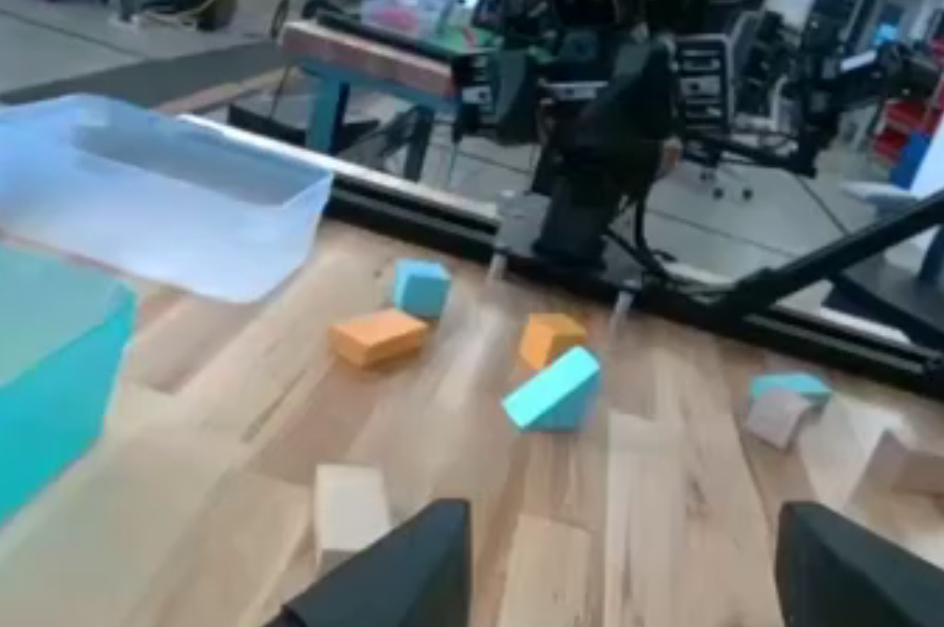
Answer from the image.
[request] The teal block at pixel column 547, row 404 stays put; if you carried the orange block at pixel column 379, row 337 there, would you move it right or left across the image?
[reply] right
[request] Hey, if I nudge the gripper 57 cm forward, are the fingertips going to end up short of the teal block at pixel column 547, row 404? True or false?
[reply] false
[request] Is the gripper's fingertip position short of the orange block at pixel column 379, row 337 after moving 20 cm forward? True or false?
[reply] true
